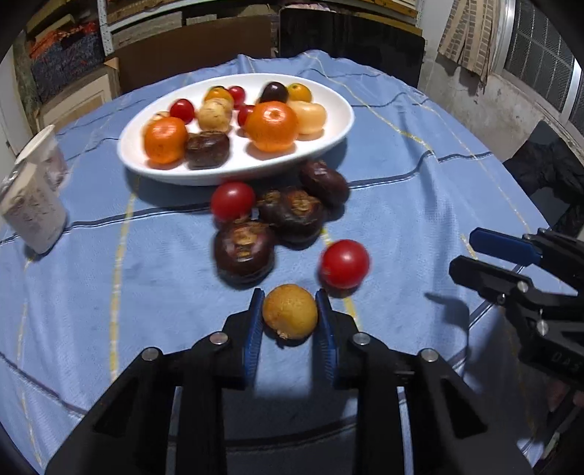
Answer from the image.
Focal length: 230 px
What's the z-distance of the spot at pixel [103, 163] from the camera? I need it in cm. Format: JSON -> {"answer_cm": 20.3}
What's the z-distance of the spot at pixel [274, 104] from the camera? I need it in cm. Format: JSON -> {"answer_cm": 17.0}
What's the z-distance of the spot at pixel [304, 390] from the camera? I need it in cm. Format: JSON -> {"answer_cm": 10.2}
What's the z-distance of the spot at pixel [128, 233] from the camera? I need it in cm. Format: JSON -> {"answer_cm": 14.9}
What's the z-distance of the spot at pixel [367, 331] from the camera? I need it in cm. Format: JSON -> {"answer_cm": 12.2}
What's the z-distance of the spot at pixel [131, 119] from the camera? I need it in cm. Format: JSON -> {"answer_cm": 27.6}
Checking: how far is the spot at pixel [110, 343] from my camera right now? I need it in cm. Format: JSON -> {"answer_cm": 10.2}
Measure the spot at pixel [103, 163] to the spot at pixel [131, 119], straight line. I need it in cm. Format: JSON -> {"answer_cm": 13.5}
